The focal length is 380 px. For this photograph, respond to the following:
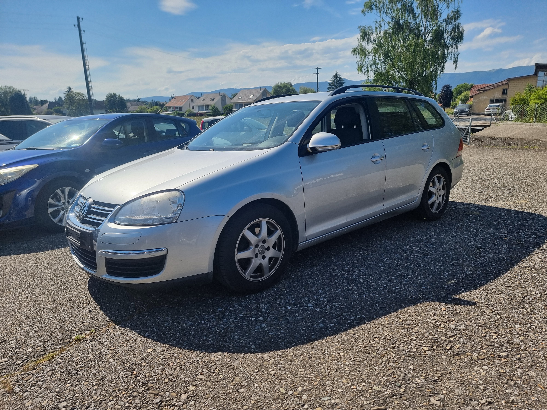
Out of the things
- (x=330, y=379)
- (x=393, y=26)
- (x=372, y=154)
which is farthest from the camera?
(x=393, y=26)

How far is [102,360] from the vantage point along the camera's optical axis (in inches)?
97.2

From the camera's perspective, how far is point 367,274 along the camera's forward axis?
3564 millimetres

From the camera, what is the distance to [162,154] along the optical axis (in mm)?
4145

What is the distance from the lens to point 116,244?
284cm

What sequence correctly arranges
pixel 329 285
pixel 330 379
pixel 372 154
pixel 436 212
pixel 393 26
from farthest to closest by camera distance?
1. pixel 393 26
2. pixel 436 212
3. pixel 372 154
4. pixel 329 285
5. pixel 330 379

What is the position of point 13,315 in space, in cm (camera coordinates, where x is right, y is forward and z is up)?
(-212, 311, -90)

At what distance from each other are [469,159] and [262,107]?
9.97 meters

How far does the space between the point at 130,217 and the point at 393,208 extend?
292 centimetres

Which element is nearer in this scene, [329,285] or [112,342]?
[112,342]

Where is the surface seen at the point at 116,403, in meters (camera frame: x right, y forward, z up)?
(-0.85, 2.08, -1.08)

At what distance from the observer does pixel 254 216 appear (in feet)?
10.1

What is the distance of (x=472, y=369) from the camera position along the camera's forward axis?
7.22ft

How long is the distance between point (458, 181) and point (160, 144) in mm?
5246

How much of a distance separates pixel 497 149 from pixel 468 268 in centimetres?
1310

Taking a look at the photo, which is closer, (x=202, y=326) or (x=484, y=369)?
(x=484, y=369)

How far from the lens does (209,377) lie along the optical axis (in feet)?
7.41

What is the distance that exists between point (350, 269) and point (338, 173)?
3.07ft

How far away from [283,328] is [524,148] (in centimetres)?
1509

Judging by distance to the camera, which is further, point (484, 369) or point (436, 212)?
point (436, 212)

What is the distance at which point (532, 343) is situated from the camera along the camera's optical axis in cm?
242

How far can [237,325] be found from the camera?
110 inches

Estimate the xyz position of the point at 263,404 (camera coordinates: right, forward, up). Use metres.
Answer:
(-0.05, 2.02, -1.06)
